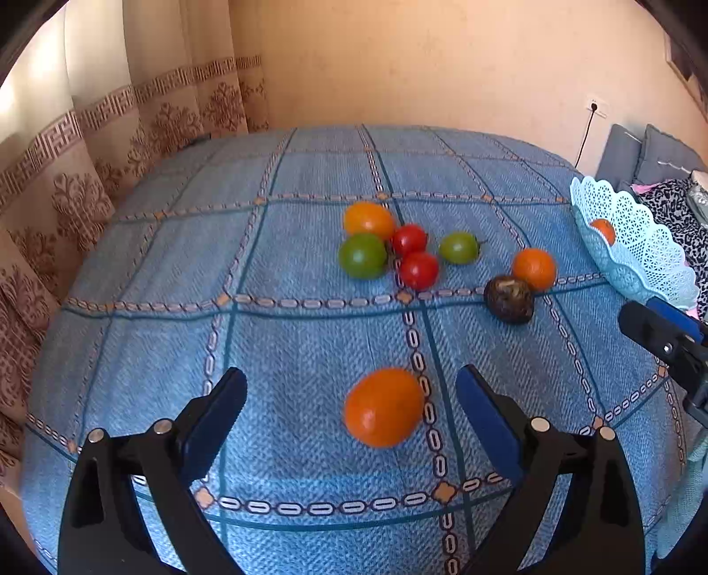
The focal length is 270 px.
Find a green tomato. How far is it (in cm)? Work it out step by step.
Location: (362, 254)
Edges: (338, 256), (387, 256)
Size in pixels = 387 - 338 = 49 px
Physical size ≈ 3.3 cm
Depth = focal length × physical size / size in pixels = 270 × 3.3 / 49 = 18.2 cm
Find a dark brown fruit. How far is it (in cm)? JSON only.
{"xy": [507, 296], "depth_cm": 16.4}
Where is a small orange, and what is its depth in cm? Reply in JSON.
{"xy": [384, 406], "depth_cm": 11.4}
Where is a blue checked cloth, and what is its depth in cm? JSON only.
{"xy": [215, 268], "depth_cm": 20.0}
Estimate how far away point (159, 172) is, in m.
0.330
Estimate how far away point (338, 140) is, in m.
0.375
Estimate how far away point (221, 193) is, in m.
0.273
